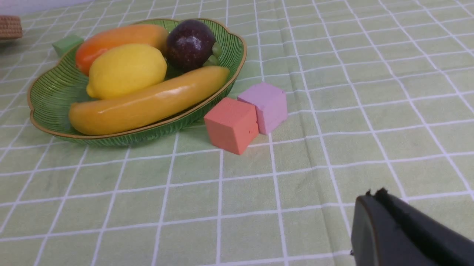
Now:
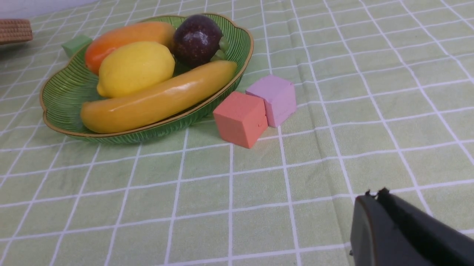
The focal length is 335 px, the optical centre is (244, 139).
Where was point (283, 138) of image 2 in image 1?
[274, 145]
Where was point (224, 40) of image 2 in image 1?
[217, 46]
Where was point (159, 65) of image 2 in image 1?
[150, 68]
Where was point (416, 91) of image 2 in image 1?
[406, 104]
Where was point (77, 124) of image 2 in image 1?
[65, 125]
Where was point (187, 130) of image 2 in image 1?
[177, 134]
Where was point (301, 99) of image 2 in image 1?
[292, 108]
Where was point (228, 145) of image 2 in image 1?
[218, 151]
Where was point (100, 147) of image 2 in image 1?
[87, 149]
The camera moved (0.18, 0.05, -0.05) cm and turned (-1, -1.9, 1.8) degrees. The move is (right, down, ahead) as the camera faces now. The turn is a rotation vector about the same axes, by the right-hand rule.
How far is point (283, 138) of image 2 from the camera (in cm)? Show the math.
Match in image 1: (274, 145)
Lens distortion: small
Without the rotation = (274, 145) rotated by (1, 1.9, -1.8) degrees = (285, 138)
Parallax in x = 285 − 283 = 2 px, too small to triangulate
Depth ≈ 31.7 cm
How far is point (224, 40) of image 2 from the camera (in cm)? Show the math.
Match in image 1: (217, 46)
Lens distortion: small
Without the rotation = (217, 46) rotated by (1, 1.9, -1.8) degrees = (225, 41)
Parallax in x = 225 − 224 = 1 px, too small to triangulate
Depth ≈ 40.1 cm
